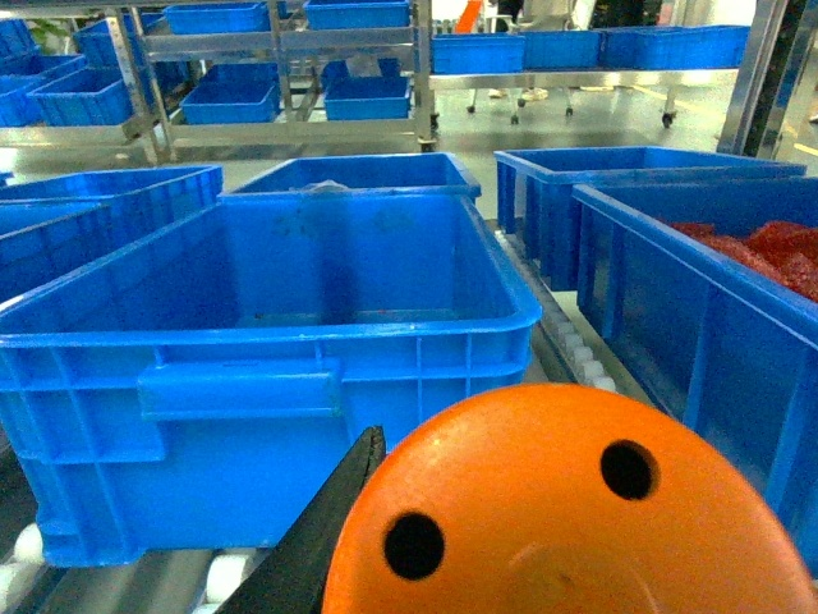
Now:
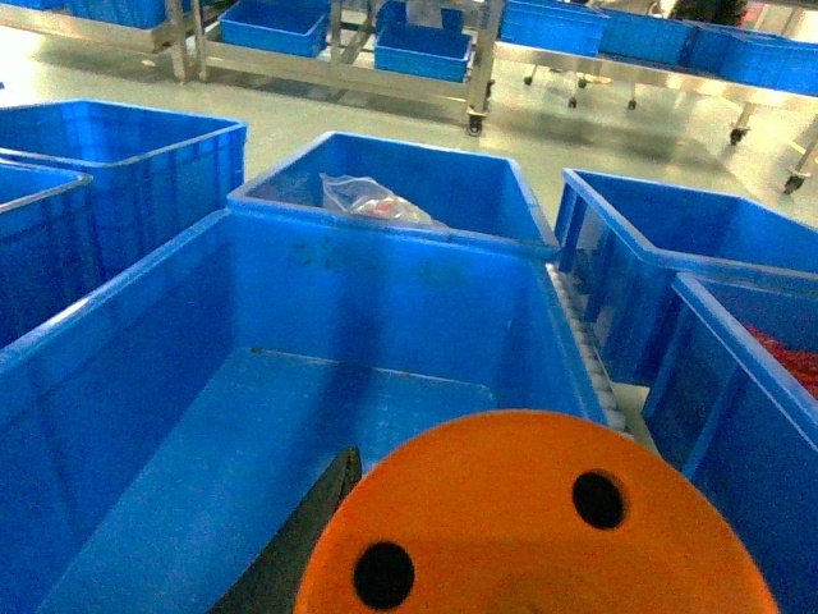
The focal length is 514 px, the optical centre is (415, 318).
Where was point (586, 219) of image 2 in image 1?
[516, 184]
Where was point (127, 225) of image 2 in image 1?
hidden
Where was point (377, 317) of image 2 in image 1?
[349, 268]
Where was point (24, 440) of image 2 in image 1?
[108, 325]
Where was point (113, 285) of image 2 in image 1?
[146, 238]
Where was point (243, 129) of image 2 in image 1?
[219, 170]
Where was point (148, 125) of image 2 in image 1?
[138, 183]
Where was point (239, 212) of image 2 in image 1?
[227, 203]
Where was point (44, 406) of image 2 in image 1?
[116, 305]
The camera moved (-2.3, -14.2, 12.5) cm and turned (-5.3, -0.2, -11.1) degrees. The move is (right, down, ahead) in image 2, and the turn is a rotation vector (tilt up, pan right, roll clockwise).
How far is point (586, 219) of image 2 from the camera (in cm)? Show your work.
Same point in image 1: (516, 184)
Lens distortion: small
With the camera's turn undone = (516, 184) rotated by (5.3, 0.2, 11.1) degrees = (550, 155)
Disparity in y = 155 - 219 = -64 px
Pixels from centre = 155 - 318 = -163 px
Depth = (focal length · move down - pixels from centre · move ahead) / disparity = (514 · (-14.2) - (-163) · 12.5) / (-64) = (-7298.8 - (-2037.5)) / (-64) = -5261.3 / (-64) = 82.2 cm
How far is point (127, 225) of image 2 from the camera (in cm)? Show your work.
Same point in image 1: hidden, so can't triangulate
Depth ≈ 61.3 cm
